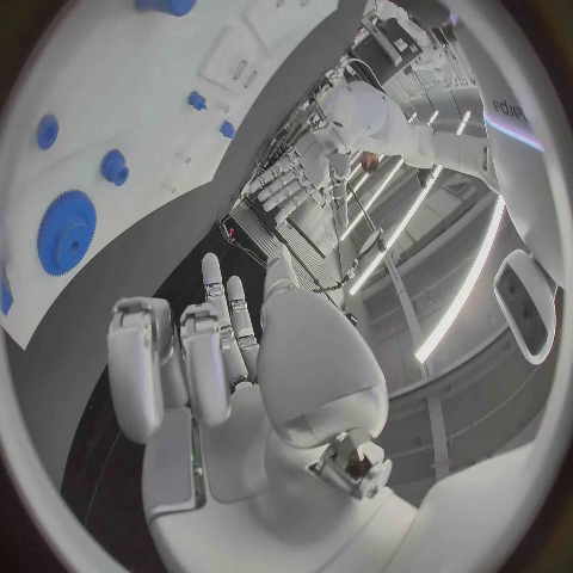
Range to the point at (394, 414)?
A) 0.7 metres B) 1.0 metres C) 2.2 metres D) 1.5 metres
D)
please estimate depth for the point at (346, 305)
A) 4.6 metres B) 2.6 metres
B)
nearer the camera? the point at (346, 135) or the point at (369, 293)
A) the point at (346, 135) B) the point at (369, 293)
A)
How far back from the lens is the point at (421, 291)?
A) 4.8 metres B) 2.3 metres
B)
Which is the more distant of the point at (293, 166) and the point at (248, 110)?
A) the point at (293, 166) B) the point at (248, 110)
A)
